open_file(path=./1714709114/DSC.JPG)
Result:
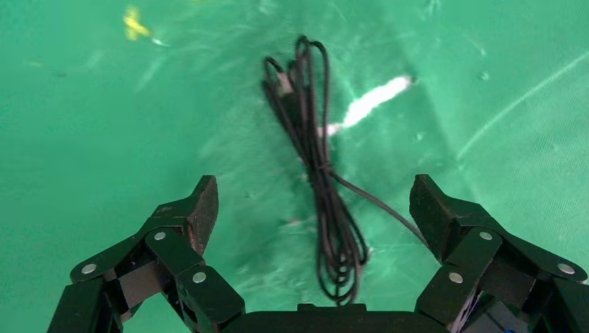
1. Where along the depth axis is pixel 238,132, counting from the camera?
7.5 inches
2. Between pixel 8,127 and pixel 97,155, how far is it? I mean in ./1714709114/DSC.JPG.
2.0 inches
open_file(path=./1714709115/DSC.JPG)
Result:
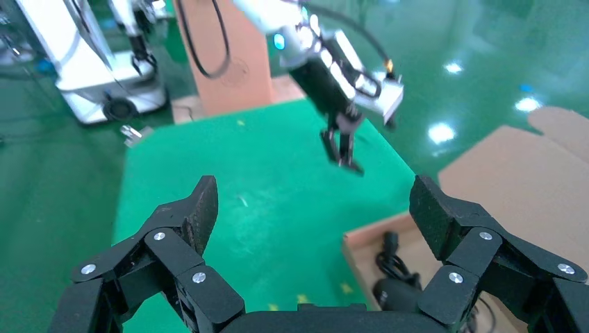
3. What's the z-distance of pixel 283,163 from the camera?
27.0 inches
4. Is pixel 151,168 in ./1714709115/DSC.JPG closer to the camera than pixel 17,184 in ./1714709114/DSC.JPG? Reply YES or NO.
NO
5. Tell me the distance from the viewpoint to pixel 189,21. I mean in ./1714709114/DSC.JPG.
7.3 inches
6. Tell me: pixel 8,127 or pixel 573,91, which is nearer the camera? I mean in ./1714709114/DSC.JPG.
pixel 8,127
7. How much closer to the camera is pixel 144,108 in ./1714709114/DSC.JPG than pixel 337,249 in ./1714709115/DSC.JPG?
13.4 inches
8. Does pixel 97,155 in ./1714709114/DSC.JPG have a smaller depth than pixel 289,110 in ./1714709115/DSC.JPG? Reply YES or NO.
YES
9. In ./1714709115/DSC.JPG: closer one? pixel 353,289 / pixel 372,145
pixel 353,289
